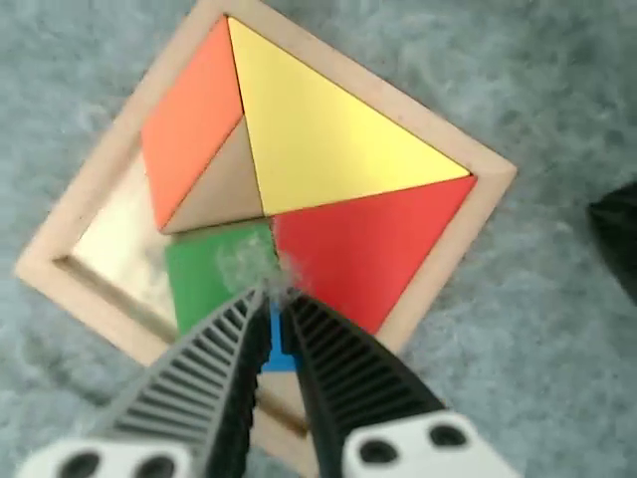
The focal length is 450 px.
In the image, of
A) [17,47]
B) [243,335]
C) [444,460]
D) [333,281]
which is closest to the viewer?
[444,460]

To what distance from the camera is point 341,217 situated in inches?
5.92

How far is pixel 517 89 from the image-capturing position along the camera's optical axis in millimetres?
162

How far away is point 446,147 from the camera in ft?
0.501

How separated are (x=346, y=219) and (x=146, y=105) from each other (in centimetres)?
8.0

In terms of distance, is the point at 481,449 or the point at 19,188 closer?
the point at 481,449

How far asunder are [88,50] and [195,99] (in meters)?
0.050

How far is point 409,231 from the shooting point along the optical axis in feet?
0.490

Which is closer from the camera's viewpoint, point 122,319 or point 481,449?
point 481,449

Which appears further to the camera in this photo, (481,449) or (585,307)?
(585,307)

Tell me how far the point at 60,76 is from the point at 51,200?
0.047 m

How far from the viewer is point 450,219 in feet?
0.493

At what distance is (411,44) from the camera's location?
0.539 feet

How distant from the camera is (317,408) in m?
0.090

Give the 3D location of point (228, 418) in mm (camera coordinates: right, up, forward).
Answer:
(-17, -33, 84)

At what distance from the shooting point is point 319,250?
150 millimetres

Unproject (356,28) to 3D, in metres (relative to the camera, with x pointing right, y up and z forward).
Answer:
(0.014, 0.077, 0.165)

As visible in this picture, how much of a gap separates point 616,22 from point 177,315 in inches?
7.36

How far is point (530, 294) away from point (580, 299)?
1.7 cm

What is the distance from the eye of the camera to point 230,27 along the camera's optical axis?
0.158m

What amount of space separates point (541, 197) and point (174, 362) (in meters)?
0.132

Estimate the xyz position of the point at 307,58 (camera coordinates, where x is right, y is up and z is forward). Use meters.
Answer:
(-0.004, 0.063, 0.157)

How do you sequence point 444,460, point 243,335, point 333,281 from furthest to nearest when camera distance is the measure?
point 333,281, point 243,335, point 444,460
